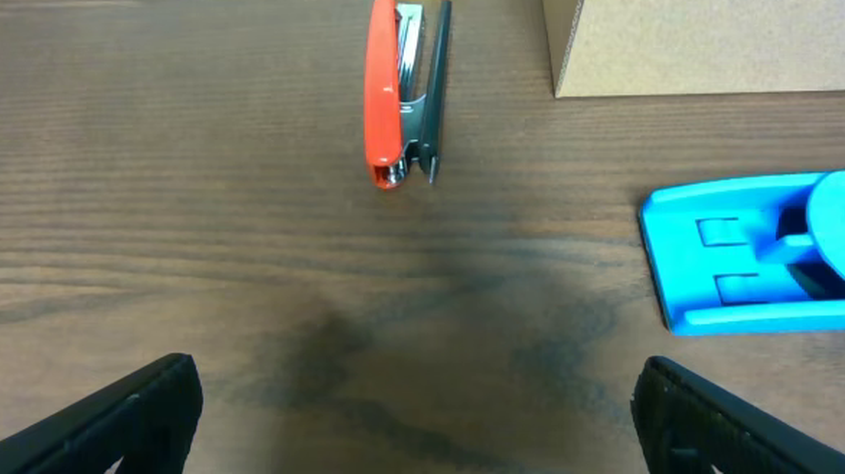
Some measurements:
The red stapler @ (x=401, y=118) closer than 0.23 m to the fingertips? Return a boolean. Answer: true
